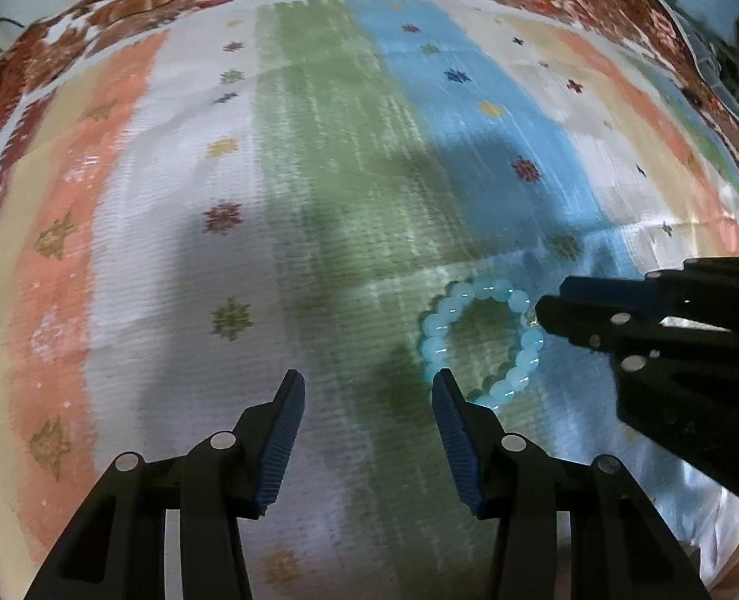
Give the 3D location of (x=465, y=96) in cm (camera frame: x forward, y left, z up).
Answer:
(22.5, -7.7, 16.2)

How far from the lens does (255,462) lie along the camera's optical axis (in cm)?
7.3

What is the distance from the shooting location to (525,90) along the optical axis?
240 mm

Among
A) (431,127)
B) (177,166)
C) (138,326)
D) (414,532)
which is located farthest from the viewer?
(431,127)

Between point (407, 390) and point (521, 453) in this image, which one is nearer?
point (521, 453)

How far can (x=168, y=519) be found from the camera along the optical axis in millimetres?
109

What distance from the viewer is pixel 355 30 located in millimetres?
262

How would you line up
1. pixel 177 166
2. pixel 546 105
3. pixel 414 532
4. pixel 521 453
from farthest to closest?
pixel 546 105, pixel 177 166, pixel 414 532, pixel 521 453

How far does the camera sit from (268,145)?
0.627 feet

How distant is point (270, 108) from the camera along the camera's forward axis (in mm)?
205

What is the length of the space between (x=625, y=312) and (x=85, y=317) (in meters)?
0.256

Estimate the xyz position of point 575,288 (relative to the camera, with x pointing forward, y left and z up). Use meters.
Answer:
(0.133, -0.094, 0.005)

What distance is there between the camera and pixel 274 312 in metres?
0.153

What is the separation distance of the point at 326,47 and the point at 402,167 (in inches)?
6.84

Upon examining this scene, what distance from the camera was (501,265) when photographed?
6.72 inches

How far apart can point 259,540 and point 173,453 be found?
55 mm

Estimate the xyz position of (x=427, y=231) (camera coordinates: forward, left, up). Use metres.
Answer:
(0.175, -0.031, 0.036)

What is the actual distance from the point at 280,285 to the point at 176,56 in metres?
0.304

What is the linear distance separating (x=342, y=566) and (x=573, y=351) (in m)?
0.157

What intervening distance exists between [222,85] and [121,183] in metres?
0.117

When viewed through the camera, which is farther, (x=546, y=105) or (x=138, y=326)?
(x=546, y=105)

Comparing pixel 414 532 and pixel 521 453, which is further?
pixel 414 532

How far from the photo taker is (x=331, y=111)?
0.206 m
